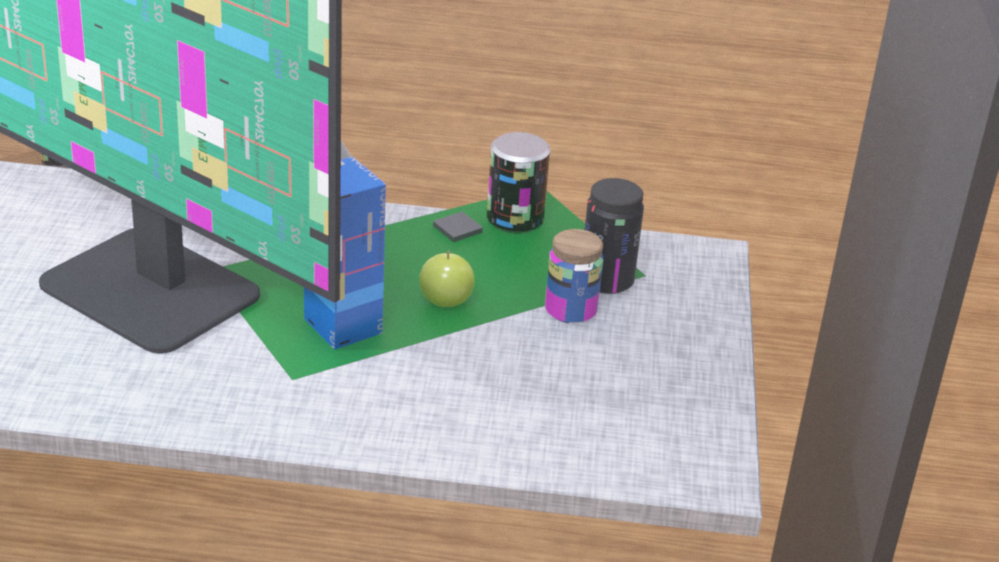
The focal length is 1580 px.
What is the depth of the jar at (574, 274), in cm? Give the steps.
True size ≈ 10.9 cm
Edges: (569, 322), (579, 229)
Size in pixels = √((579 − 569)² + (322 − 229)²) = 94 px
Distance from the camera = focal length × true size / size in pixels = 1580 × 10.9 / 94 = 183.2 cm
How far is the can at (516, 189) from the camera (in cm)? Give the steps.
True size ≈ 12.6 cm
Edges: (513, 233), (522, 132)
Size in pixels = √((522 − 513)² + (233 − 132)²) = 101 px
Distance from the camera = focal length × true size / size in pixels = 1580 × 12.6 / 101 = 197.1 cm
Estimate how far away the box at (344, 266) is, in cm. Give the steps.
True size ≈ 21.4 cm
Edges: (342, 347), (347, 158)
Size in pixels = √((347 − 342)² + (347 − 158)²) = 189 px
Distance from the camera = focal length × true size / size in pixels = 1580 × 21.4 / 189 = 178.9 cm
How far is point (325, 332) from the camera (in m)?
1.776
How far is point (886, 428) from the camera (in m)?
1.584
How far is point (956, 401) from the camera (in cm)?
325.3
